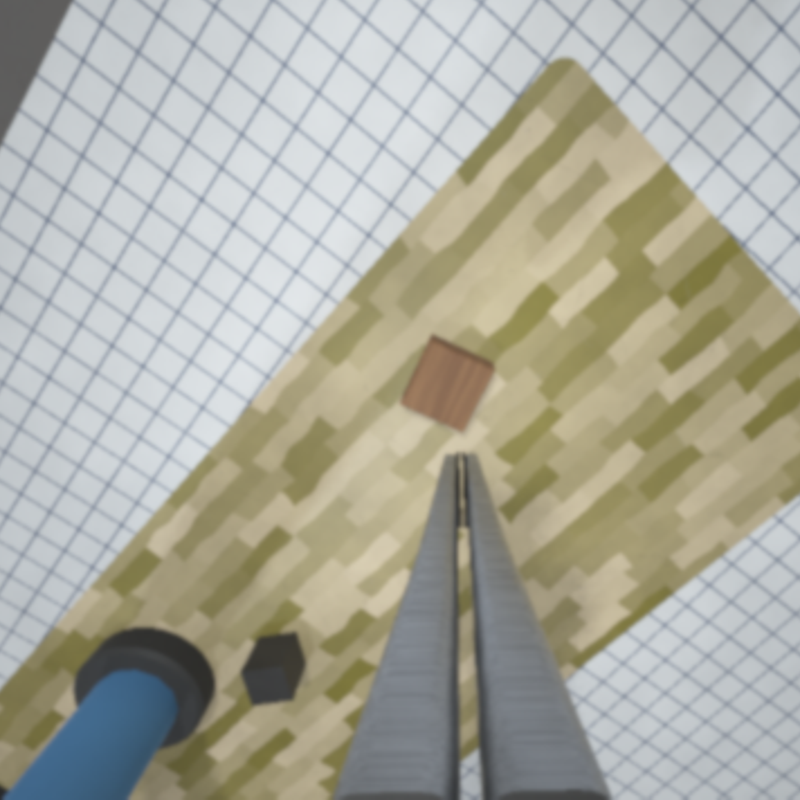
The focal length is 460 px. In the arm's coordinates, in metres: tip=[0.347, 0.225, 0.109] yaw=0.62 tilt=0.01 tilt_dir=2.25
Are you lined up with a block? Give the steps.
Block: pixel (448, 383)
Going straight down, the gripper lands at: (458, 381)
Offset right in the image ≈ -0.006 m
Offset up in the image ≈ 0.000 m
Image right, in the arm's axes = (cos(yaw), sin(yaw)) = (cos(0.62), sin(0.62)) = (0.814, 0.581)
Image up, in the arm's axes = (-sin(yaw), cos(yaw)) = (-0.581, 0.814)
Move = offset right × image right + offset up × image up = -0.006 × (0.814, 0.581) + 0.000 × (-0.581, 0.814) = (-0.005, -0.003) m
Target = tip + move = (0.347, 0.225) + (-0.005, -0.003) = (0.342, 0.222) m
Length of the move = √((-0.005)² + (-0.003)²) = 0.006 m
Lined up (within 0.02 m)? 0.006 < 0.02, so yes
